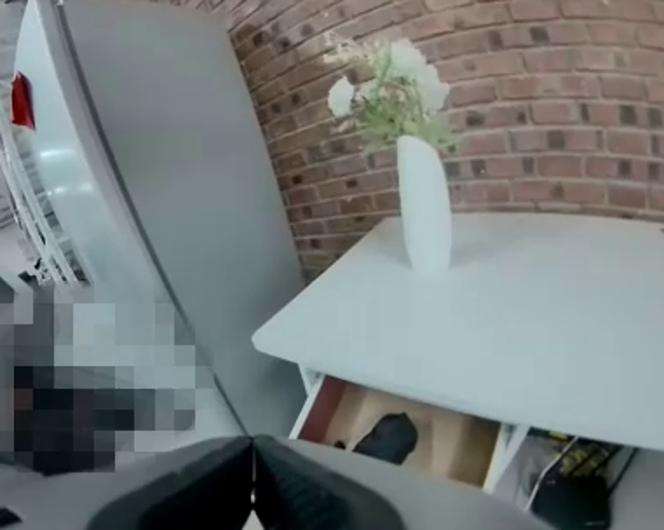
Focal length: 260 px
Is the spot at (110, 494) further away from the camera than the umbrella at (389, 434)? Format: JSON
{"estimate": false}
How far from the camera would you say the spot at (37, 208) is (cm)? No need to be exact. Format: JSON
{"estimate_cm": 54}
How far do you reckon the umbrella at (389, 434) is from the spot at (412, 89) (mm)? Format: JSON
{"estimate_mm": 498}
